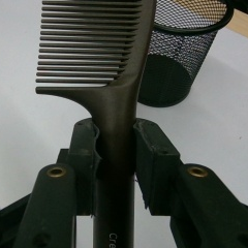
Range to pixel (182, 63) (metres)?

0.211 metres or so.

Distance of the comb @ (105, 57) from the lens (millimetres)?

Estimated at 90 millimetres.

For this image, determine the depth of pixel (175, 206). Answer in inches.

Looks like 2.9 inches.

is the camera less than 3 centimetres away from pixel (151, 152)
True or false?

False

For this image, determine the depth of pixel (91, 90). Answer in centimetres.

About 8.9 centimetres from the camera.

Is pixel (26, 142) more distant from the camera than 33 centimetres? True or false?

False

